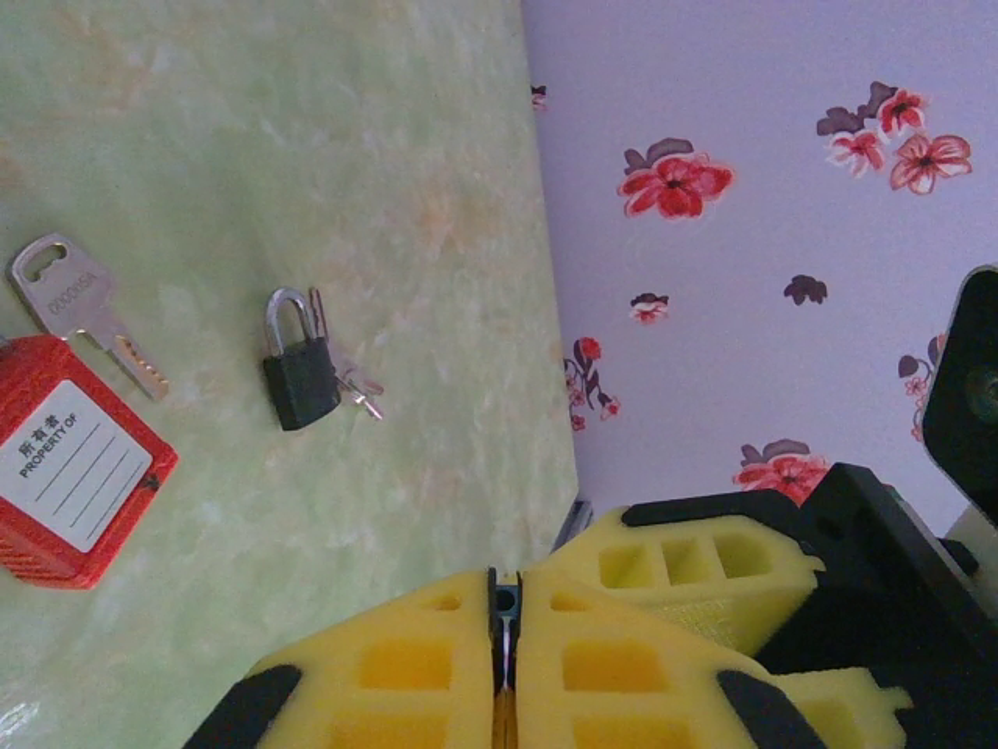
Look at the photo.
Q: Find which of the silver key at column 70, row 292 and the small black padlock at column 300, row 370 lies farther from the camera.
A: It would be the small black padlock.
Q: Whats the length of the small black padlock at column 300, row 370
[centimetres]
A: My estimate is 4.9 centimeters.
Q: Please tell me the depth of the red padlock at column 84, row 467 as seen from the camera. [centimetres]
A: That's 13.8 centimeters.
